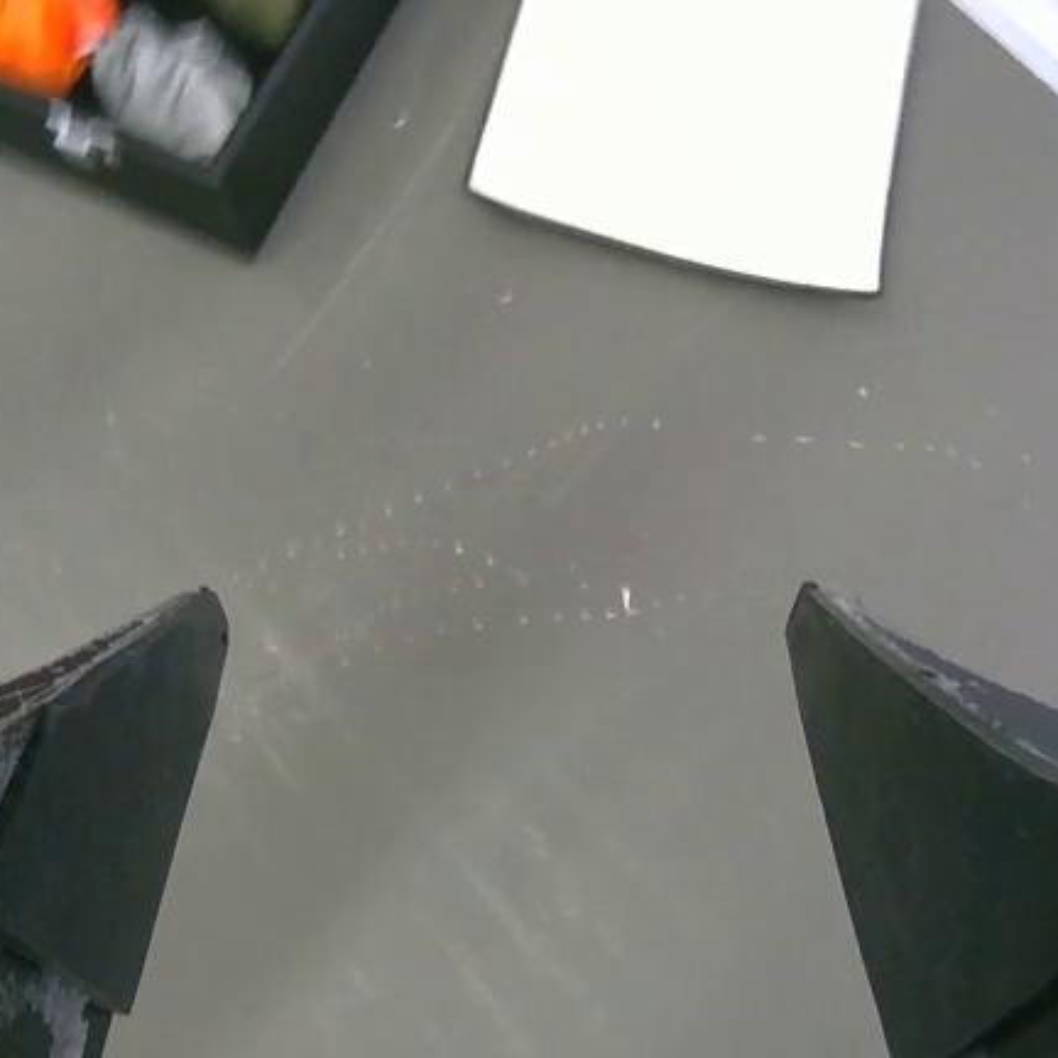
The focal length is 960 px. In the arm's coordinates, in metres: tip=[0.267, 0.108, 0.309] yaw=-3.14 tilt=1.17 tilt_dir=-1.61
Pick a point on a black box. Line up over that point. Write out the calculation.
Black box: pixel (228, 199)
Going straight down, the gripper lands at: (455, 712)
Error right in the picture ≈ -0.107 m
Error up in the picture ≈ 0.216 m
Picture right, in the arm's axes = (cos(yaw), sin(yaw)) = (cos(-3.14), sin(-3.14)) = (-1.000, -0.002)
Picture up, in the arm's axes = (-sin(yaw), cos(yaw)) = (0.002, -1.000)
Move = error right × picture right + error up × picture up = -0.107 × (-1.000, -0.002) + 0.216 × (0.002, -1.000) = (0.107, -0.216) m
New position = tip + move = (0.267, 0.108) + (0.107, -0.216) = (0.374, -0.108) m
Distance to move = √(0.107² + (-0.216)²) = 0.241 m
Lined up before moving (within 0.02 m)? 0.241 ≥ 0.02, so no
